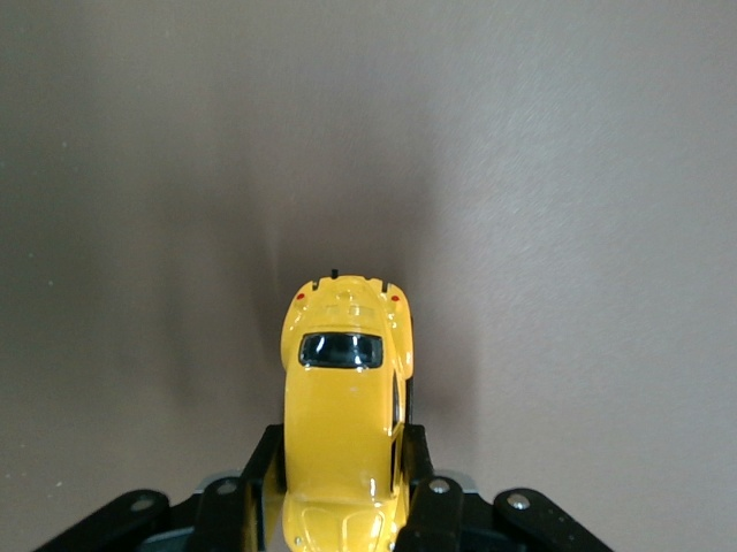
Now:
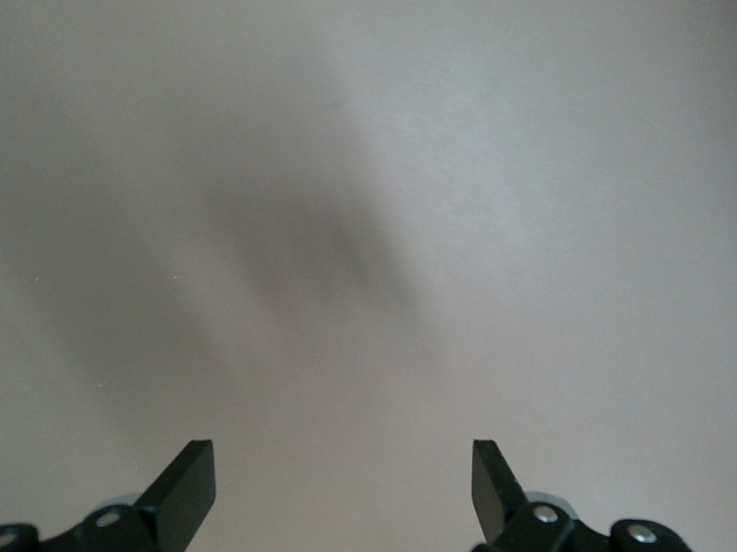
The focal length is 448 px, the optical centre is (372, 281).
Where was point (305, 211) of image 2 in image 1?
out of view
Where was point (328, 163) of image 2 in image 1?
out of view
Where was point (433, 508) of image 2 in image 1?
[560, 487]
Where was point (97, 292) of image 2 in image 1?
out of view
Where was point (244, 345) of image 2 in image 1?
out of view
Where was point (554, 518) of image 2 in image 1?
on the gripper
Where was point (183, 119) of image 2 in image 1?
out of view
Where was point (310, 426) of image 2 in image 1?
[395, 178]
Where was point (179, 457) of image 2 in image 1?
on the gripper
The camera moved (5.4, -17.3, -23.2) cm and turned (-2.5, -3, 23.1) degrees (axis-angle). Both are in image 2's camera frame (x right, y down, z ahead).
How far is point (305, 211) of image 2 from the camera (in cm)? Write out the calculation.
Match in image 1: out of view, so can't triangulate
Estimated depth ~ 34.2 cm
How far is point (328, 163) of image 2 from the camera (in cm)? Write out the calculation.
Match in image 1: out of view, so can't triangulate
Estimated depth ~ 33.3 cm
